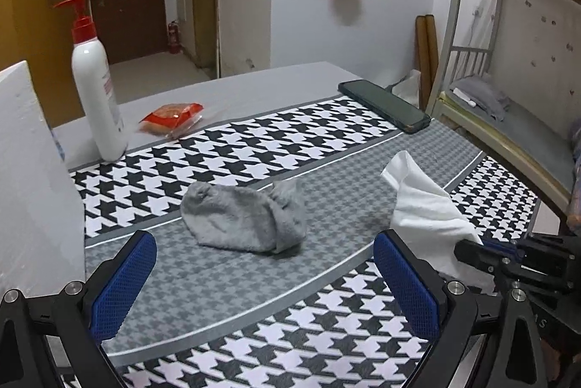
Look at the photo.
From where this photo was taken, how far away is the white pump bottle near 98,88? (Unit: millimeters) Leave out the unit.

235

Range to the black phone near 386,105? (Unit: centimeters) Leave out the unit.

38.3

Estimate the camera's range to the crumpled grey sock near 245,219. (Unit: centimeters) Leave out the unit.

21.2

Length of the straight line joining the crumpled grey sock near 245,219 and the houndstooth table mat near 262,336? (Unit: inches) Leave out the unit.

3.8

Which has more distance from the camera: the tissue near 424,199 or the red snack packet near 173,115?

red snack packet

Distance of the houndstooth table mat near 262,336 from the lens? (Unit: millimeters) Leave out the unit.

145

